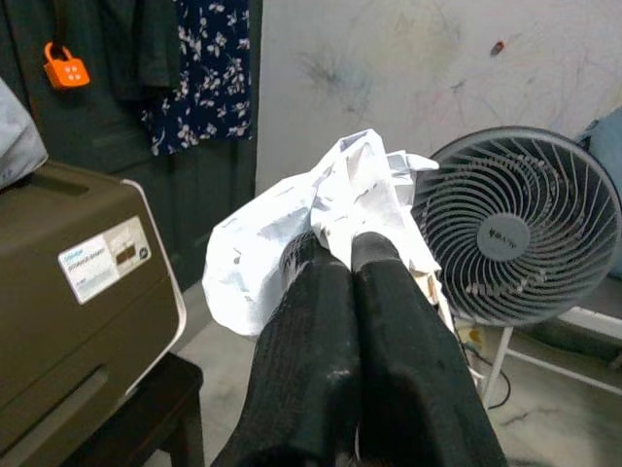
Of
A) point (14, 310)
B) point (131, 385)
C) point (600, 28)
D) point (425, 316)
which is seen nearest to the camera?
point (425, 316)

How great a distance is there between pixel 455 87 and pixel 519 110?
186 mm

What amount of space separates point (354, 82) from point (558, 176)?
2.950 ft

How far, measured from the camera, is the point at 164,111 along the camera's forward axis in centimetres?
94.4

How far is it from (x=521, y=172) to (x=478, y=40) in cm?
78.0

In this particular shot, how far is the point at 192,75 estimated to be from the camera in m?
1.002

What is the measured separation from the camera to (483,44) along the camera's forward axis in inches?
41.90

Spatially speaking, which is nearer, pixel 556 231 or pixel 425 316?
pixel 425 316

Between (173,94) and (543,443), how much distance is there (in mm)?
1222

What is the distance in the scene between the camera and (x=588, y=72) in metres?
0.995

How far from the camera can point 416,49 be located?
1137 mm

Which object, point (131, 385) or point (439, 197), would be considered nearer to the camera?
point (131, 385)

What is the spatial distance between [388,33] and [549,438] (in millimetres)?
1153

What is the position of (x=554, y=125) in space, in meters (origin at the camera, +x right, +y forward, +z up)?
(0.661, 1.069, 0.288)

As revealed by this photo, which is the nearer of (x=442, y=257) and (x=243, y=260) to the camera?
(x=243, y=260)

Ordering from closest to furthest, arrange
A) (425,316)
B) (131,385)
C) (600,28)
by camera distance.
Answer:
(425,316), (131,385), (600,28)

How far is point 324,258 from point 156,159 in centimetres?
106.0

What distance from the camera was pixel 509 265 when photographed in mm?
494

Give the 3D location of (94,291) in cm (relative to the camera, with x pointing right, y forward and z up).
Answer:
(-20.1, 36.8, -5.6)

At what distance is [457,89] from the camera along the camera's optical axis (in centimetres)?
113.5

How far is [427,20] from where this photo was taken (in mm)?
1098

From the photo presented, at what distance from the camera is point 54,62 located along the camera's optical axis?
70.6 cm

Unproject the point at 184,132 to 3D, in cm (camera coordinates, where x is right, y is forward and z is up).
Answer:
(-31.9, 99.5, 24.7)
